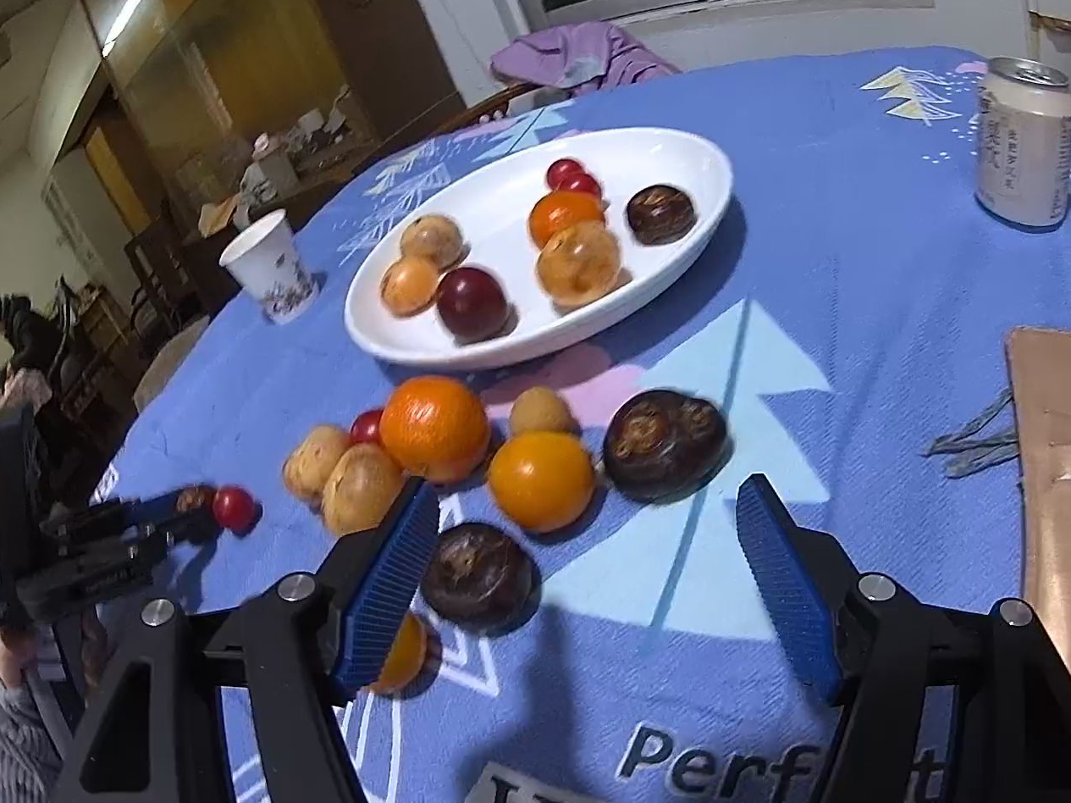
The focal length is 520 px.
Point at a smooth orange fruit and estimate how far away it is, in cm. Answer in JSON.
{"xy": [542, 480], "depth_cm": 17.4}
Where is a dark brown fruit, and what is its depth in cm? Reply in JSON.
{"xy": [669, 438], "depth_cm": 18.0}
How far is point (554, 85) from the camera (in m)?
1.10
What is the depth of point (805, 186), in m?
0.31
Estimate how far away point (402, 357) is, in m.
0.24
